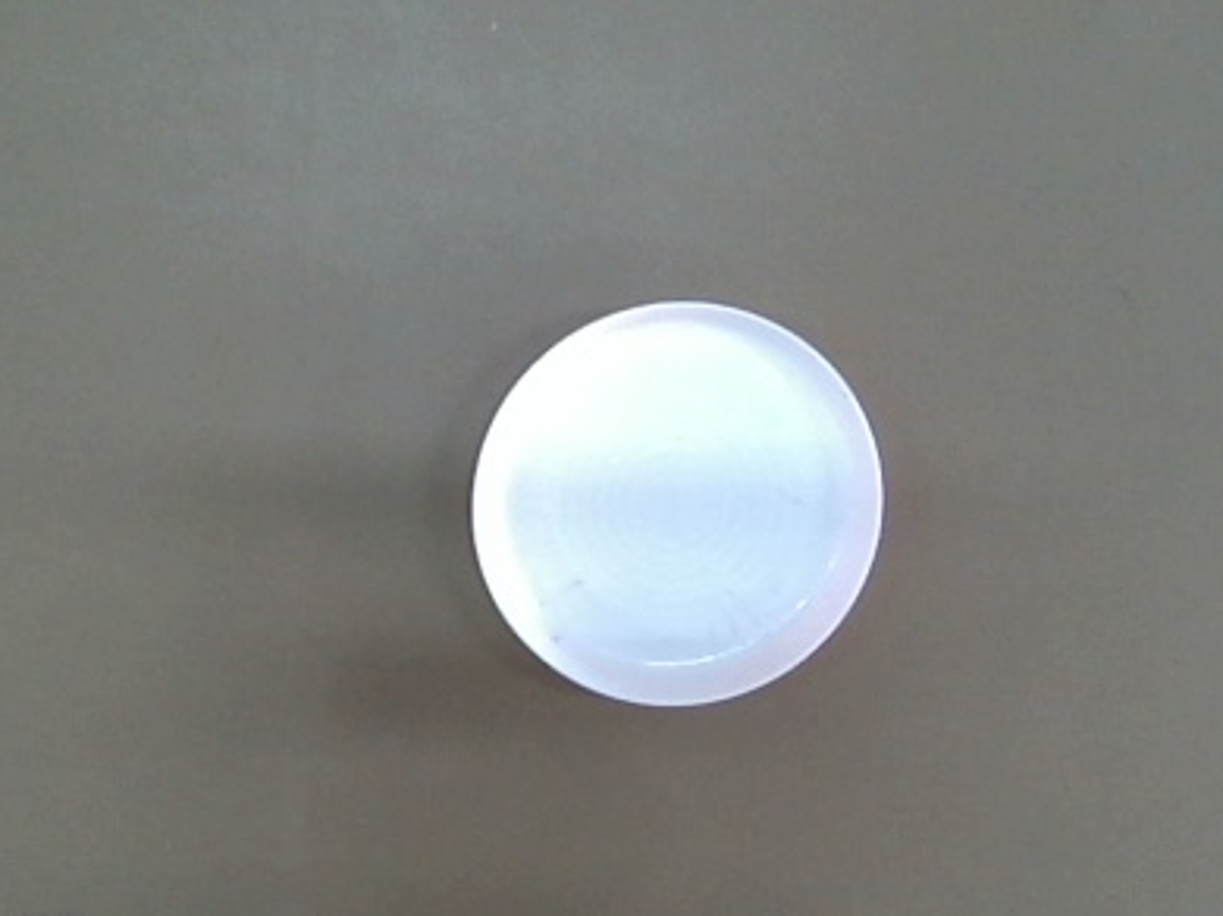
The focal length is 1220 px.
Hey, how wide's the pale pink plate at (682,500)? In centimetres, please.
About 18.8 centimetres, judging by the image.
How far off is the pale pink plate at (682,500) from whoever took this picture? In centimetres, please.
56.1 centimetres from the camera.
